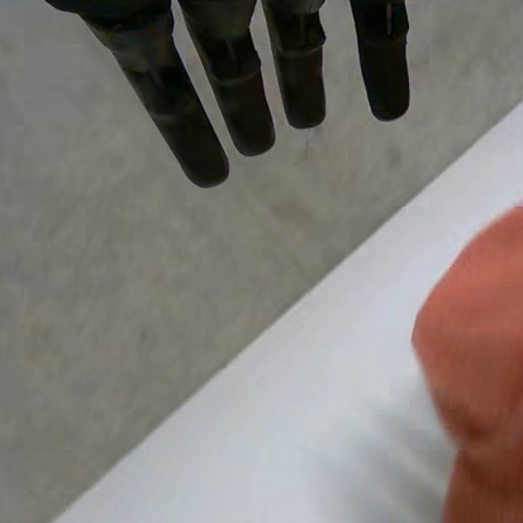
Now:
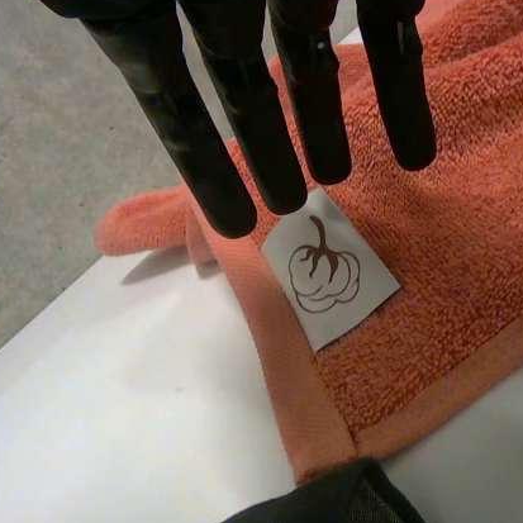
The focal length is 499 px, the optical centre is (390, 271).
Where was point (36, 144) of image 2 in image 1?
[179, 289]
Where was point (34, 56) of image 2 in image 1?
[185, 222]
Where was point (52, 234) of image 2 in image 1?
[182, 357]
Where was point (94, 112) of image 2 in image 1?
[222, 260]
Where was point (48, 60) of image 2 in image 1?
[195, 224]
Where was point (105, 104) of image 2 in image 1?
[231, 254]
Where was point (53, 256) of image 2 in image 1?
[181, 374]
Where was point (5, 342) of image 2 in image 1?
[141, 440]
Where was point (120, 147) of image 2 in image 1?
[239, 287]
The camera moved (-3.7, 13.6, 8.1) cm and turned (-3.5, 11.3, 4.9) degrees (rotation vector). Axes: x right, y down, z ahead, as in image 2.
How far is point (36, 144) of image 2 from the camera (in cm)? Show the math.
Match in image 1: (179, 289)
Lens distortion: small
Without the rotation = (179, 289) rotated by (3.5, -11.3, -4.9) degrees = (53, 283)
Parallax in y = 283 - 144 = 139 px
Pixels from centre = 283 - 271 = 12 px
Depth = (focal length * move down - pixels from centre * move ahead) / parallax = (499 * 13.6 - 12 * 8.1) / 139 = (6786.4 - 97.2) / 139 = 6689.2 / 139 = 48.1 cm
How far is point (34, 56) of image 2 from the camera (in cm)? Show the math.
Match in image 1: (185, 222)
Lens distortion: small
Without the rotation = (185, 222) rotated by (3.5, -11.3, -4.9) degrees = (51, 208)
Parallax in y = 208 - 56 = 152 px
Pixels from centre = 208 - 271 = -63 px
Depth = (focal length * move down - pixels from centre * move ahead) / parallax = (499 * 13.6 - (-63) * 8.1) / 152 = (6786.4 - (-510.3)) / 152 = 7296.7 / 152 = 48.0 cm
